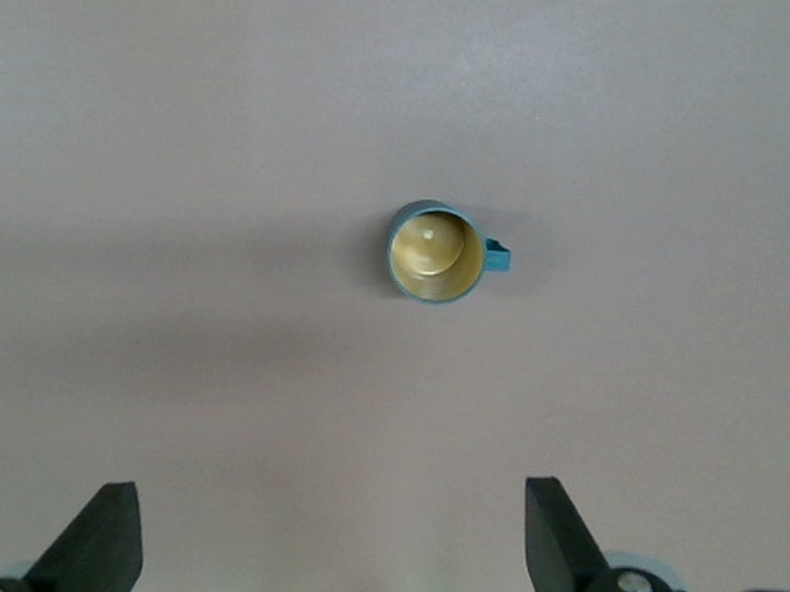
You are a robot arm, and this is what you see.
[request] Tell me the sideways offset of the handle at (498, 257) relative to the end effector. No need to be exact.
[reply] right by 12 centimetres
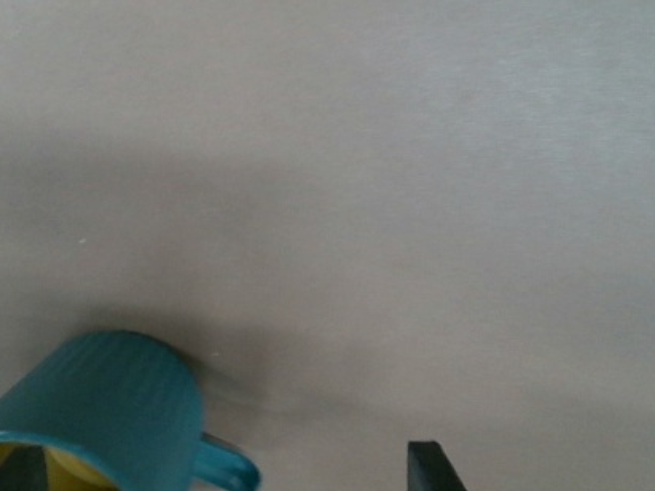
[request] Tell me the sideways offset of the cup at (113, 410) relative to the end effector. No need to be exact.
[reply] left by 4 centimetres
